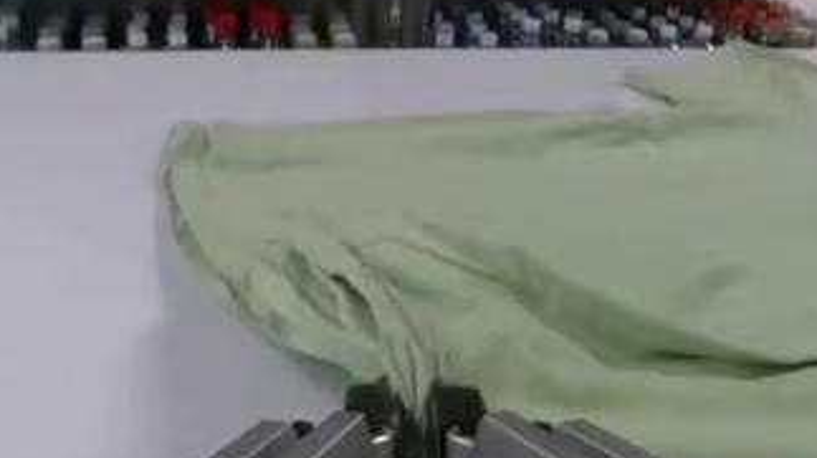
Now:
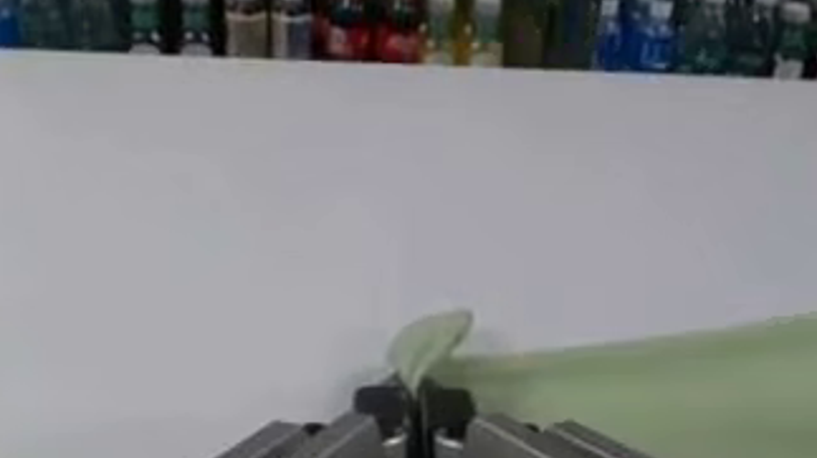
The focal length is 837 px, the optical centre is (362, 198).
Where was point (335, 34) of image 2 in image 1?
hidden
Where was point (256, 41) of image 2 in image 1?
hidden
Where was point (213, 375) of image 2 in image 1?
[98, 182]
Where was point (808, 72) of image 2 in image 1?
hidden
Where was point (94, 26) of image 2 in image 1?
hidden
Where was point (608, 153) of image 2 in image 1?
[348, 87]
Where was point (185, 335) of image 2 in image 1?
[83, 169]
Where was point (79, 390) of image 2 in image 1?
[25, 189]
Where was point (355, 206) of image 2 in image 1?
[185, 116]
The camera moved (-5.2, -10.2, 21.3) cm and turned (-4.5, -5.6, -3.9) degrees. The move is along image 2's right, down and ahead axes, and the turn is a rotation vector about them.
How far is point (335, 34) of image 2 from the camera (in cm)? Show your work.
Match in image 1: hidden, so can't triangulate
Estimated depth ≈ 124.4 cm
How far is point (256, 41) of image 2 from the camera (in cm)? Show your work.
Match in image 1: hidden, so can't triangulate
Estimated depth ≈ 124.3 cm
